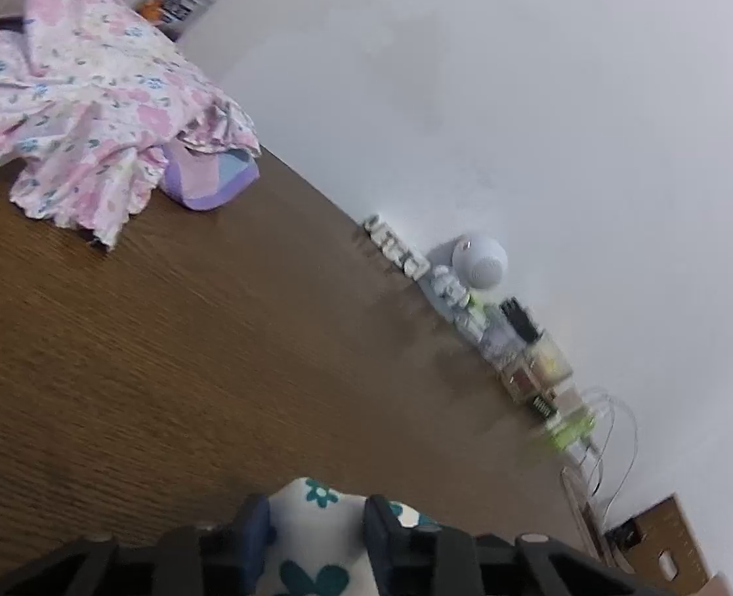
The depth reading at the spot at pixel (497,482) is 17.6 in.
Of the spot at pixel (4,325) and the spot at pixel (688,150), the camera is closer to the spot at pixel (4,325).
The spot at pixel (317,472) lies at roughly 9.2 in from the camera.
